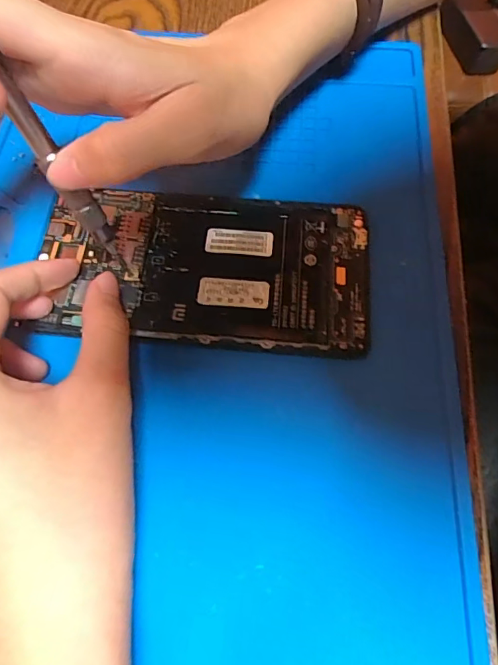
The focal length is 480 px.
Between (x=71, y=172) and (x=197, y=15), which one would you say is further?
(x=197, y=15)

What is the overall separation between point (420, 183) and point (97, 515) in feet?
0.648

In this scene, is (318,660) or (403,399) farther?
(403,399)

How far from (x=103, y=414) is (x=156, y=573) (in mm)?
61

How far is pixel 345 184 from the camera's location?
23.1 centimetres

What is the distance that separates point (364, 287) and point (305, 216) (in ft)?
0.143

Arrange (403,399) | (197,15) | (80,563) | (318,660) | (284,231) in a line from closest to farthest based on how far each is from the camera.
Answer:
(80,563) → (318,660) → (403,399) → (284,231) → (197,15)

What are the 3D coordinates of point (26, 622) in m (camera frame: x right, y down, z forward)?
(-0.057, 0.072, 0.138)

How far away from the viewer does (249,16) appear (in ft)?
0.648

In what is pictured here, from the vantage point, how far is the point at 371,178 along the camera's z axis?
233 mm

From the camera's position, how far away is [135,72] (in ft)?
0.457

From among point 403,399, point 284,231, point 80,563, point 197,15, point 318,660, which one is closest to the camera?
point 80,563

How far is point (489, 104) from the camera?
0.499m

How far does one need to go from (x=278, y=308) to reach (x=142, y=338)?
5.8 centimetres

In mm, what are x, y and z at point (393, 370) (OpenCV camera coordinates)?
(59, 14, 201)

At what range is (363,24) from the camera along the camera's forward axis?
0.699ft

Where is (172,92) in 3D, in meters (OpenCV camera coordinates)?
(-0.025, -0.079, 0.149)

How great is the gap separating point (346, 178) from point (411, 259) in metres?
0.053

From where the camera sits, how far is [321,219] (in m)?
0.220

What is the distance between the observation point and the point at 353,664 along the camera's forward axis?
177 millimetres

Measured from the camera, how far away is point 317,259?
21.4 centimetres

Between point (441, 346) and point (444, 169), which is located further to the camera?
point (444, 169)

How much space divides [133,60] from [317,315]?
0.395ft
